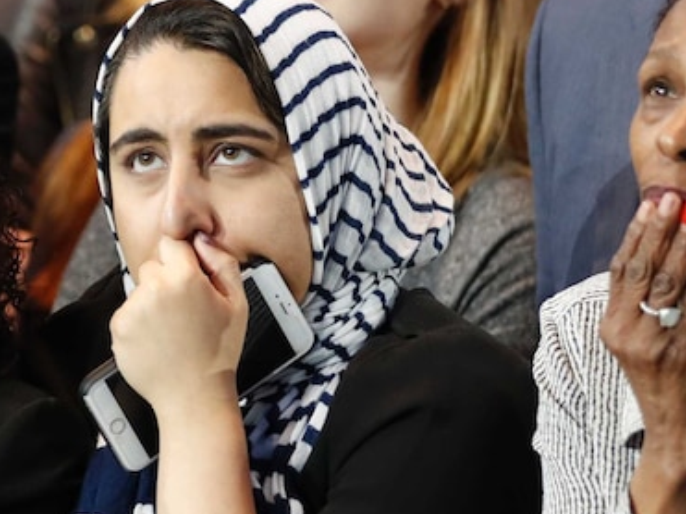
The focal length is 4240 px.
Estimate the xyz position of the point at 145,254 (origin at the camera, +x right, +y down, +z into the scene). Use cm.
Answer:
(-20, 0, 420)

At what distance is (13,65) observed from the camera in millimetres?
6694

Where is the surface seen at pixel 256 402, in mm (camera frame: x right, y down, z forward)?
(-86, 144, 4205)

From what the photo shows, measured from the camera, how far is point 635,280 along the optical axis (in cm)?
357

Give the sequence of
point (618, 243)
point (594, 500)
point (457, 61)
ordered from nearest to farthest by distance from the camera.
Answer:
point (594, 500) < point (618, 243) < point (457, 61)

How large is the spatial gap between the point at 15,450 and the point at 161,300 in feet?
1.26

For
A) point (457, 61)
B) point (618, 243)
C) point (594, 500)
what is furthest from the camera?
point (457, 61)

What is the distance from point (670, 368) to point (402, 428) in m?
0.42

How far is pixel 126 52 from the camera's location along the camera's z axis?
428cm

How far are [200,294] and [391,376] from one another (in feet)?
0.66

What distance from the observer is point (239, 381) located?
13.6 ft

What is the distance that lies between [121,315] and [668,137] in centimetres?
56

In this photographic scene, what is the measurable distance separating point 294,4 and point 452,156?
4.91 ft

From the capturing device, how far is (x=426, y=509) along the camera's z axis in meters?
3.82

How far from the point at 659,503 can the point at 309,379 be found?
0.69 m

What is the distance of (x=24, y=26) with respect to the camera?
7870mm

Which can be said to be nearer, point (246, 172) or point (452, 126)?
point (246, 172)

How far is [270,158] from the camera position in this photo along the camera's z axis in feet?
13.6

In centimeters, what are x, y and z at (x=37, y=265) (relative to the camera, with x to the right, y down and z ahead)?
(-48, 1, 668)

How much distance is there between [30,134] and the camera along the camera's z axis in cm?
768

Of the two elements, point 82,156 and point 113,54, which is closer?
point 113,54

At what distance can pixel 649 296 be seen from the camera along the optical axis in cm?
357
